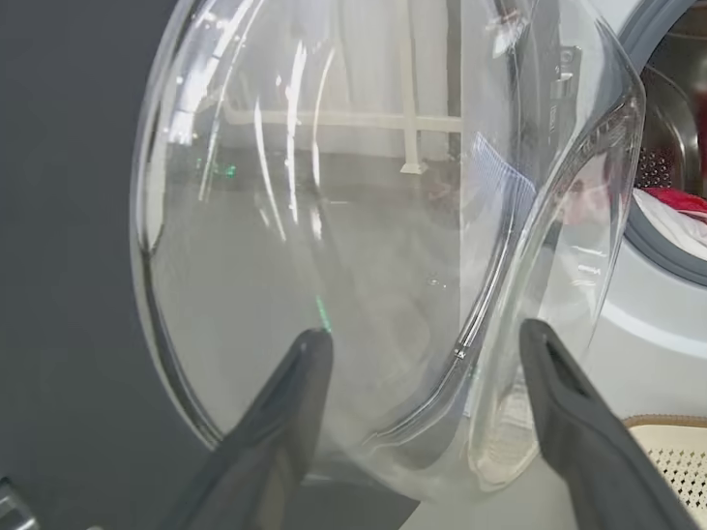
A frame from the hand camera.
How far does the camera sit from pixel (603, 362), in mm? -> About 480mm from the camera.
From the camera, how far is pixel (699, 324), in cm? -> About 42.8cm.
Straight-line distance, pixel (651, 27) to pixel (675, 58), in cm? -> ~32.5cm
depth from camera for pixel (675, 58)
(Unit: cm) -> I'd estimate 56.3cm.
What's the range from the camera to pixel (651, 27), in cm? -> Around 32.6cm.
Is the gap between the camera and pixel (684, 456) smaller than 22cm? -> No.
